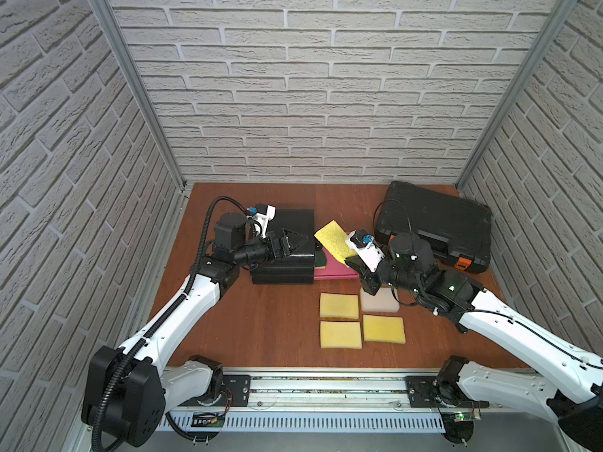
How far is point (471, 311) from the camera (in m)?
0.486
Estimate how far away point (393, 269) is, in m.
0.607
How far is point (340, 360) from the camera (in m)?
0.816
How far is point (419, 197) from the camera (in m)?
1.102
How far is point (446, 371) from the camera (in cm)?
67.7
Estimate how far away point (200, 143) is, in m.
1.128
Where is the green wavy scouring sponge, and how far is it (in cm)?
(320, 262), 96.1 cm
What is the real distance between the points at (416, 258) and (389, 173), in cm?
76.2
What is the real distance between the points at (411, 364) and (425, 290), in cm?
39.4
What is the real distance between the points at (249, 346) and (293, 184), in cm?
66.3
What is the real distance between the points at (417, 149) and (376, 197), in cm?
23.7
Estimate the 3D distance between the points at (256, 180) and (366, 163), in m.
0.472
